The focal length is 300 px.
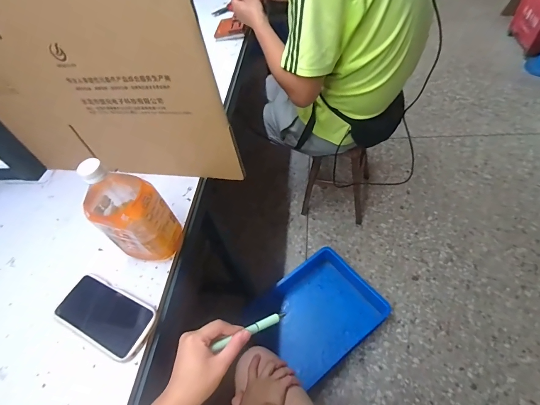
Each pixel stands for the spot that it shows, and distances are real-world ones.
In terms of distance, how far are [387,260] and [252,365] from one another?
0.77m

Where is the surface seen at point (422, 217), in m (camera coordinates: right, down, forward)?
(0.662, 0.066, 1.302)

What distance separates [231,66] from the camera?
2.854ft

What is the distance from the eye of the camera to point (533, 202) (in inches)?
48.26

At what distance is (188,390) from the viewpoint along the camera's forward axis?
0.35 meters

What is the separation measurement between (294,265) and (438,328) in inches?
21.16

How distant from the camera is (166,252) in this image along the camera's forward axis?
476 millimetres

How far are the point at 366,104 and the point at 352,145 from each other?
14.8 centimetres

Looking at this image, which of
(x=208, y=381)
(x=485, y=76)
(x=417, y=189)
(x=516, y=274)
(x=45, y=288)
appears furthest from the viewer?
(x=485, y=76)

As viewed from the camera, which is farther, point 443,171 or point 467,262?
point 443,171

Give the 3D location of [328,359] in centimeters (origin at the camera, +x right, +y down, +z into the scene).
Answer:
(18.7, 50.8, 96.7)

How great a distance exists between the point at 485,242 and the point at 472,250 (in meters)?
0.06

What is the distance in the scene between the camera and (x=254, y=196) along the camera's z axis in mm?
1357

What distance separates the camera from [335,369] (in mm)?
978

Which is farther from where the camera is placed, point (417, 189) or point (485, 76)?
point (485, 76)

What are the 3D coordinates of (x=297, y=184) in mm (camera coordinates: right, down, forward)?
(137, -88, 1480)

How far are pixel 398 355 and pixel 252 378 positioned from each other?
2.065 feet

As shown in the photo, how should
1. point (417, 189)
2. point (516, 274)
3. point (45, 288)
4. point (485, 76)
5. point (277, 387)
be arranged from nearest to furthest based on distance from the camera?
point (45, 288), point (277, 387), point (516, 274), point (417, 189), point (485, 76)

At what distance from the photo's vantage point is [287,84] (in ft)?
2.32

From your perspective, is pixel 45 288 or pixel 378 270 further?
pixel 378 270

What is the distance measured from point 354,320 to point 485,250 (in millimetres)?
603

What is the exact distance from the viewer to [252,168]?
133.9 cm

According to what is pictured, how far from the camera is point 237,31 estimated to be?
0.95 metres
